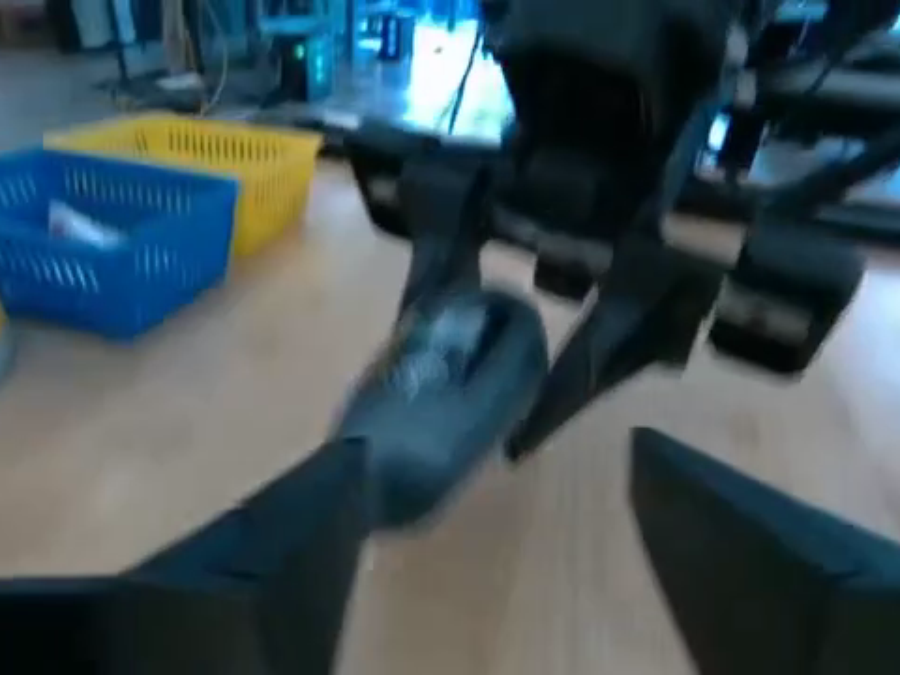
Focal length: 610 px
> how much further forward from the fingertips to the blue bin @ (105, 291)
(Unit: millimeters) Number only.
182
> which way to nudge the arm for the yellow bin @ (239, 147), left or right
left
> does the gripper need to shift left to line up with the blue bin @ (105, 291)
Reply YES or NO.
YES
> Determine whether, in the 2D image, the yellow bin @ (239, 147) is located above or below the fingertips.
above
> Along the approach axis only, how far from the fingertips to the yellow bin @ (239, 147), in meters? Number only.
0.40
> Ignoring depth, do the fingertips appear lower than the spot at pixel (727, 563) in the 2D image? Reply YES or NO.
NO
